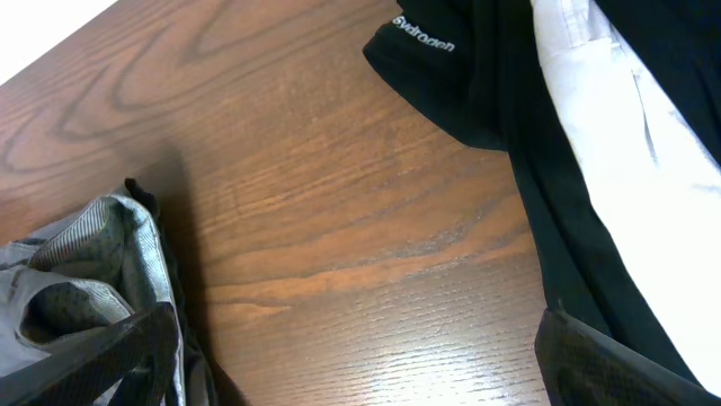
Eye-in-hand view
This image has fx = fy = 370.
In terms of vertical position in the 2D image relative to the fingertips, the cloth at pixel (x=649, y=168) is further up.
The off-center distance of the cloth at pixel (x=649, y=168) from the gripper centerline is 6 in to the right.
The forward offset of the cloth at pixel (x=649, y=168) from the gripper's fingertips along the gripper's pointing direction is 4 in.
